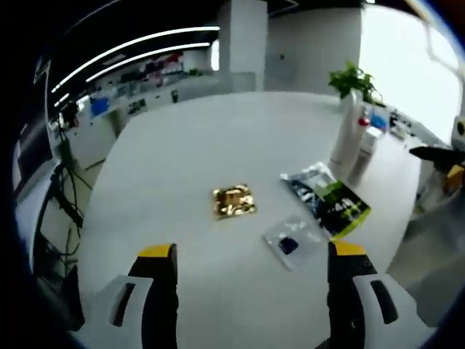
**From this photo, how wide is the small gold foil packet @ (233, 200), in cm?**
Around 6.3cm, I'd say.

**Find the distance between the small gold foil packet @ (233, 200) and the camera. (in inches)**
Depth: 9.9in.

